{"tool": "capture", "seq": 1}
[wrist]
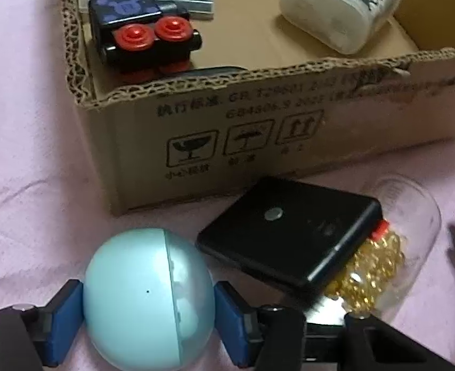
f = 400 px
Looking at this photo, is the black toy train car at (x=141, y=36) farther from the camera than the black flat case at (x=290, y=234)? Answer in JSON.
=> {"answer": true}
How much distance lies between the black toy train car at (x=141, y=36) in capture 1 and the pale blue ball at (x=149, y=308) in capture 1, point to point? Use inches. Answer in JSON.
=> {"answer_in": 5.1}
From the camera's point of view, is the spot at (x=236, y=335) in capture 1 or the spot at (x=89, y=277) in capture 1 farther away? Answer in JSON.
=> {"answer": "spot at (x=89, y=277) in capture 1"}
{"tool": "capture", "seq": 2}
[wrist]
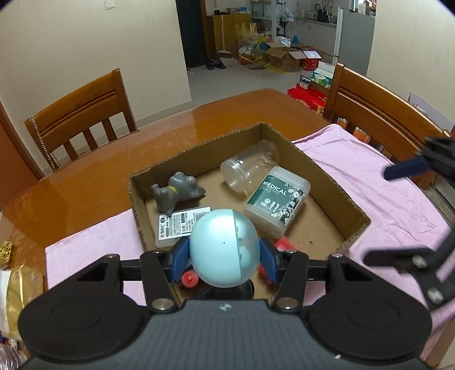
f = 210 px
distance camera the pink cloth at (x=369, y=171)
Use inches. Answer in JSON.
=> {"answer_in": 14.3}
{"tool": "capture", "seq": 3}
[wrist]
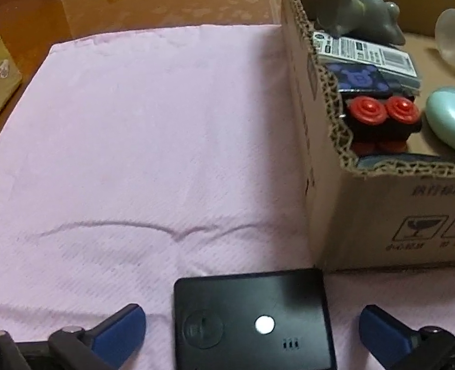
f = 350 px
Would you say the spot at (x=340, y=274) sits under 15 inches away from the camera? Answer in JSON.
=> {"answer": true}
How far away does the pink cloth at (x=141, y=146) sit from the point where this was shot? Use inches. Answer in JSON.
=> {"answer_in": 8.5}
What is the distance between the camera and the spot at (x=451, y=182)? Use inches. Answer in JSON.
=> {"answer_in": 3.9}
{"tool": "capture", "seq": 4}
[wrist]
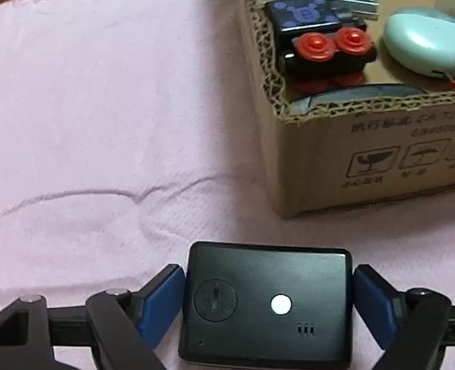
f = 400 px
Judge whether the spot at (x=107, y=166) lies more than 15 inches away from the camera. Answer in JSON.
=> {"answer": false}
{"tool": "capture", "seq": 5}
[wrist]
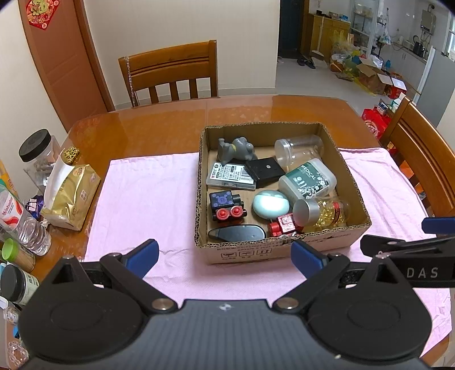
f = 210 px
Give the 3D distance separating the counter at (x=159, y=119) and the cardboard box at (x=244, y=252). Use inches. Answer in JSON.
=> {"answer_in": 17.7}
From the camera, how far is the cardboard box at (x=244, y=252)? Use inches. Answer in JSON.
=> {"answer_in": 10.8}
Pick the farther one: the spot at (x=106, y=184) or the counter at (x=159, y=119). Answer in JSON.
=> {"answer": "counter at (x=159, y=119)"}
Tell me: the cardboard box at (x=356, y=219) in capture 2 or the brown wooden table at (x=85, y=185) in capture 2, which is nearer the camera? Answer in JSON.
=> {"answer": "cardboard box"}
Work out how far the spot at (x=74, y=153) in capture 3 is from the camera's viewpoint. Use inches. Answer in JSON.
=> {"answer_in": 8.5}
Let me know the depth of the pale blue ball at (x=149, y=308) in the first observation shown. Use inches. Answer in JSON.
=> {"answer_in": 5.0}
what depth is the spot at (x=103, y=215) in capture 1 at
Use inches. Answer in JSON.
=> {"answer_in": 7.0}
